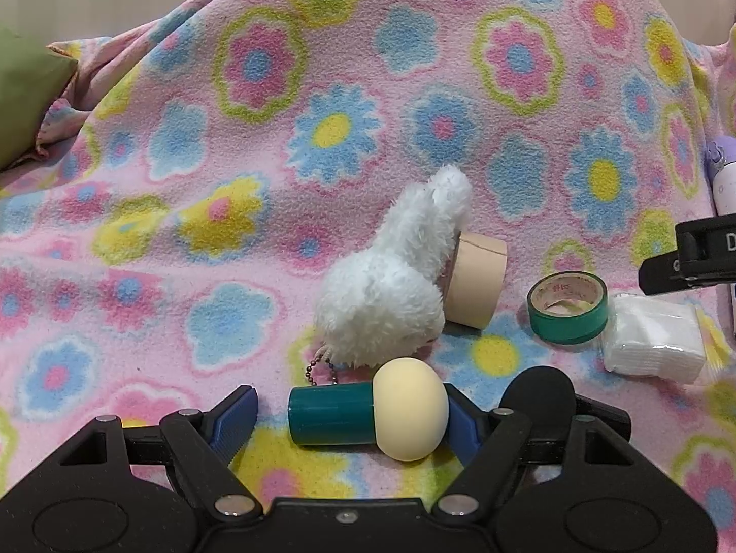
Input: An instruction says 'move ___ from the white tissue pack at [655, 342] to reach the white plush bunny at [386, 299]' in the camera's view. Which word would make it wrong, left or right?
Output: right
Input: Told to pick the object farther left in the photo, which should the robot choose: the beige tape roll at [477, 284] or the white tissue pack at [655, 342]?
Output: the beige tape roll
